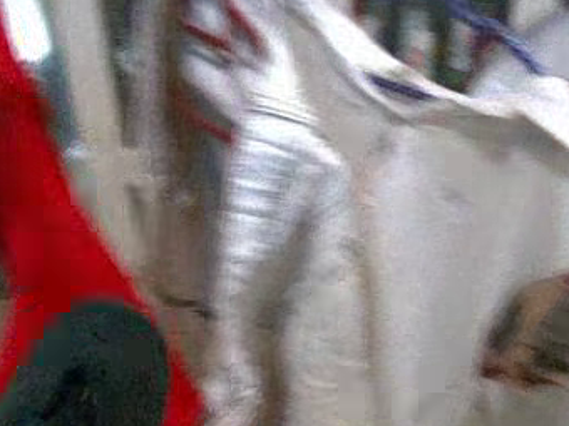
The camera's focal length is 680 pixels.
The distance from the camera to the spot at pixel (506, 124) is 0.401 metres.
Checking the spot at pixel (168, 86) against the spot at pixel (94, 42), the farther from the camera turns out to be the spot at pixel (94, 42).
The estimated depth of the spot at pixel (449, 147) from the camera is 0.430 metres.
Looking through the camera, the spot at pixel (290, 376) is about 0.442 metres away.
